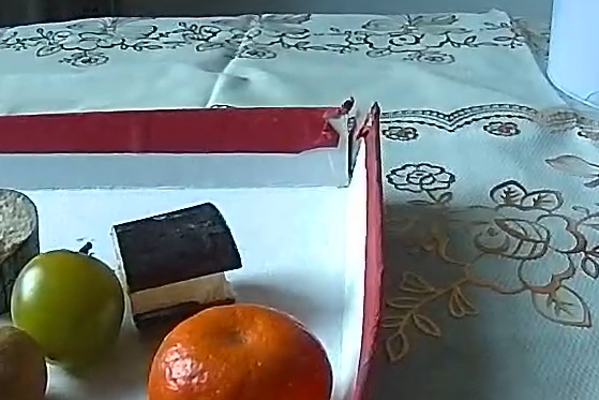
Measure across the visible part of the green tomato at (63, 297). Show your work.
True span ≈ 3.5 cm
Edges: (29, 262), (110, 346)
Apparent span = √((110 - 29)² + (346 - 262)²) = 117 px
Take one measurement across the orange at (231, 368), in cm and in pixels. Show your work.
True span ≈ 4.4 cm
Edges: (149, 372), (329, 364)
Apparent span = √((329 - 149)² + (372 - 364)²) = 180 px
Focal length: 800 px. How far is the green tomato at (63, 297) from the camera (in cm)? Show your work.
Depth = focal length · true span / apparent span = 800 · 3.5 / 117 = 23.9 cm
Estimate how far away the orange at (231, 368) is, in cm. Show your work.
Depth = focal length · true span / apparent span = 800 · 4.4 / 180 = 19.6 cm
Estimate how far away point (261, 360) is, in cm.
18.7
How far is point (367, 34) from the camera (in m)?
0.589
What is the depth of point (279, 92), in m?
0.463
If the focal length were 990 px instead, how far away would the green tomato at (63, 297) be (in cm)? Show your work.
Depth = focal length · true span / apparent span = 990 · 3.5 / 117 = 29.6 cm
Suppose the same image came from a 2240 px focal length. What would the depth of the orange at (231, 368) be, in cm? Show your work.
Depth = focal length · true span / apparent span = 2240 · 4.4 / 180 = 54.8 cm
